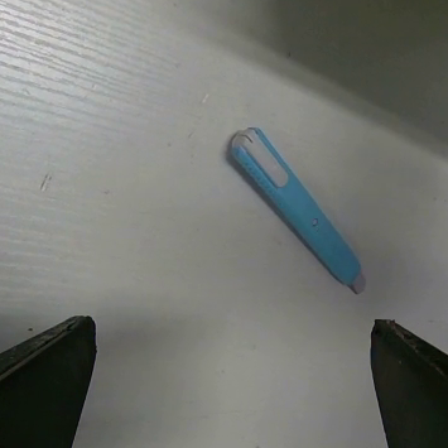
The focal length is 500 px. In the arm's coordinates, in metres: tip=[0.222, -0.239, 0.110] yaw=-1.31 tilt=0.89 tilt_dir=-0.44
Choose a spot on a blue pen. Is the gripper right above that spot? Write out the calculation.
Blue pen: pixel (255, 154)
Spot straight below the gripper: (104, 269)
Offset right in the picture ~ 0.074 m
Offset up in the picture ~ 0.050 m
Picture right, in the arm's axes = (cos(yaw), sin(yaw)) = (cos(-1.31), sin(-1.31)) = (0.258, -0.966)
Picture up, in the arm's axes = (-sin(yaw), cos(yaw)) = (0.966, 0.258)
Move = offset right * picture right + offset up * picture up = 0.074 * (0.258, -0.966) + 0.050 * (0.966, 0.258) = (0.067, -0.059) m
Target = tip + move = (0.222, -0.239) + (0.067, -0.059) = (0.289, -0.298) m
Length of the move = sqrt(0.067**2 + (-0.059)**2) = 0.089 m
Lined up (within 0.02 m)? 0.089 >= 0.02, so no
